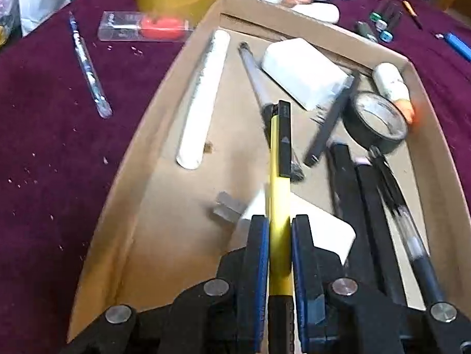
If the black tape roll were exchanged with the long white strip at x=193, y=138, would the black tape roll have to travel rightward in the camera's view?
No.
If you cut the photo in half but wanted to keep the black tape roll, which half would you throw away, left or right?
Left.
If the white charger block at x=312, y=79 were turned to face the long white strip, would it be facing to the right or left in the photo?
Left.
